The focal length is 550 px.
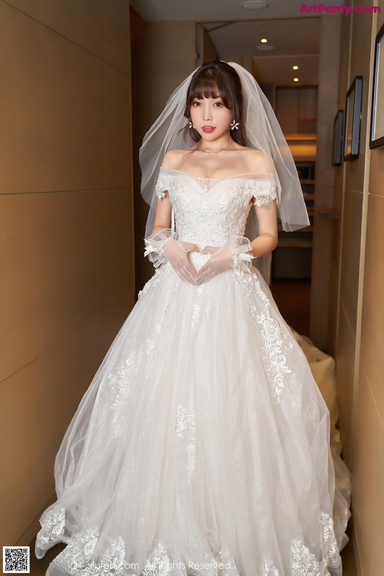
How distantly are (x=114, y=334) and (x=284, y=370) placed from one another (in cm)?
142

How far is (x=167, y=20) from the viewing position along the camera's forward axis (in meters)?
4.34

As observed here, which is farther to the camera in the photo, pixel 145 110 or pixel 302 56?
pixel 302 56

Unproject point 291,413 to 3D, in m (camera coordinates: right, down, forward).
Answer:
(0.36, 0.45, 1.97)

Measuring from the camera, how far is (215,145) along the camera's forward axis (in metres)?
2.22

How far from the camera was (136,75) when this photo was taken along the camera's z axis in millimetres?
4504

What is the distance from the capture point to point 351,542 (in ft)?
7.19

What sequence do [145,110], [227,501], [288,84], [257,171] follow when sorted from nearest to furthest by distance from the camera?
1. [227,501]
2. [257,171]
3. [145,110]
4. [288,84]

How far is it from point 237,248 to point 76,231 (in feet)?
2.98

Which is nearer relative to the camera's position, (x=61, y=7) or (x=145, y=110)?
(x=61, y=7)

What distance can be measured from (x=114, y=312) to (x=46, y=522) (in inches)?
53.0

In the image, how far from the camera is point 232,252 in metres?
2.00

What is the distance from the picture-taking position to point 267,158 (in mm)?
2168

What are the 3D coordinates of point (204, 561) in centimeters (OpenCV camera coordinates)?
(4, 90, 181)

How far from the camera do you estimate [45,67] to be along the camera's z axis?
7.21 feet

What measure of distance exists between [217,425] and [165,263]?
70 cm

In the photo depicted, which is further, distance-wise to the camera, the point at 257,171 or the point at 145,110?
the point at 145,110

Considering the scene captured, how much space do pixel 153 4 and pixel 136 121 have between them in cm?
93

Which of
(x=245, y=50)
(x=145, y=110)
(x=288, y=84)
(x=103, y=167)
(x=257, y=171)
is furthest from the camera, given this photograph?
(x=288, y=84)

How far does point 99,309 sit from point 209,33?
2.98m

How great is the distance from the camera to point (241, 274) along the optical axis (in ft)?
6.87

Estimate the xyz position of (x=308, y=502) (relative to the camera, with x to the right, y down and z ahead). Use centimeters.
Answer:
(41, 76, 194)

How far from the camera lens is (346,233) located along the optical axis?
3.10 metres
